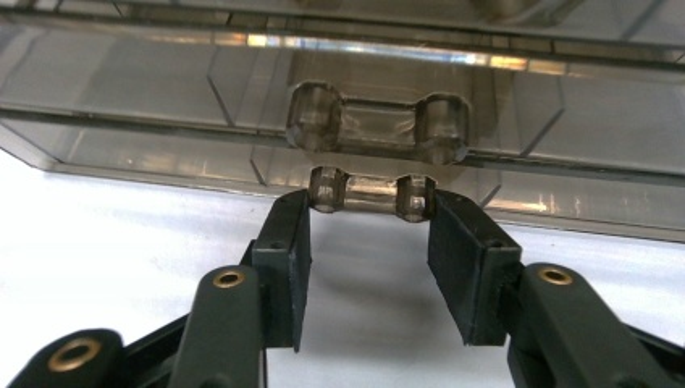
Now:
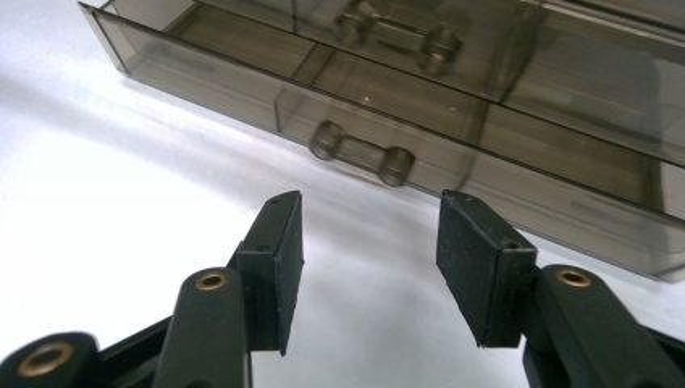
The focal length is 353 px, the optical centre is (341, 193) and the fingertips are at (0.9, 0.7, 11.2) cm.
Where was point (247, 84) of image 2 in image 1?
[209, 150]
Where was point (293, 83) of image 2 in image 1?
[264, 139]
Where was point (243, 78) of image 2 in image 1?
[200, 147]
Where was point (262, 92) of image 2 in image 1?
[231, 157]
